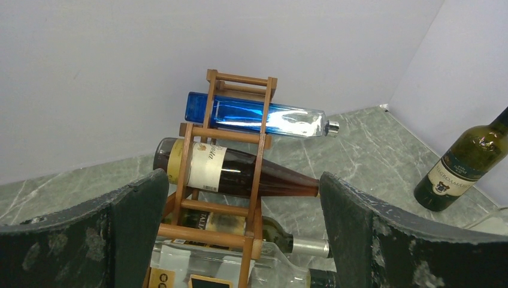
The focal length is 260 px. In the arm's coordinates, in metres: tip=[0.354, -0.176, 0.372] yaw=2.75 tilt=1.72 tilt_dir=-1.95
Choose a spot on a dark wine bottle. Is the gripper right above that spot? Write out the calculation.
Dark wine bottle: at (281, 180)
Where the gripper would land: below the picture
Error right in the picture ~ 0.067 m
Error up in the picture ~ 0.167 m
Picture right, in the arm's axes = (cos(yaw), sin(yaw)) = (cos(2.75), sin(2.75)) = (-0.924, 0.382)
Picture up, in the arm's axes = (-sin(yaw), cos(yaw)) = (-0.382, -0.924)
Move = error right * picture right + error up * picture up = 0.067 * (-0.924, 0.382) + 0.167 * (-0.382, -0.924) = (-0.126, -0.129) m
Goal = tip + move = (0.354, -0.176) + (-0.126, -0.129) = (0.228, -0.305) m
Length of the move = sqrt((-0.126)**2 + (-0.129)**2) = 0.180 m
Lined up (within 0.02 m)? 0.180 >= 0.02, so no
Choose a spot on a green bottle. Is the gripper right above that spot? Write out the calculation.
Green bottle: at (278, 233)
Where the gripper would land: below the picture
Error right in the picture ~ 0.069 m
Error up in the picture ~ 0.111 m
Picture right, in the arm's axes = (cos(yaw), sin(yaw)) = (cos(2.75), sin(2.75)) = (-0.924, 0.382)
Picture up, in the arm's axes = (-sin(yaw), cos(yaw)) = (-0.382, -0.924)
Move = error right * picture right + error up * picture up = 0.069 * (-0.924, 0.382) + 0.111 * (-0.382, -0.924) = (-0.106, -0.076) m
Goal = tip + move = (0.354, -0.176) + (-0.106, -0.076) = (0.248, -0.252) m
Length of the move = sqrt((-0.106)**2 + (-0.076)**2) = 0.130 m
Lined up (within 0.02 m)? 0.130 >= 0.02, so no
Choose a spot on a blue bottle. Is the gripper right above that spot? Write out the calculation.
Blue bottle: at (239, 114)
Where the gripper would land: below the picture
Error right in the picture ~ -0.007 m
Error up in the picture ~ 0.323 m
Picture right, in the arm's axes = (cos(yaw), sin(yaw)) = (cos(2.75), sin(2.75)) = (-0.924, 0.382)
Picture up, in the arm's axes = (-sin(yaw), cos(yaw)) = (-0.382, -0.924)
Move = error right * picture right + error up * picture up = -0.007 * (-0.924, 0.382) + 0.323 * (-0.382, -0.924) = (-0.117, -0.301) m
Goal = tip + move = (0.354, -0.176) + (-0.117, -0.301) = (0.237, -0.477) m
Length of the move = sqrt((-0.117)**2 + (-0.301)**2) = 0.323 m
Lined up (within 0.02 m)? 0.323 >= 0.02, so no
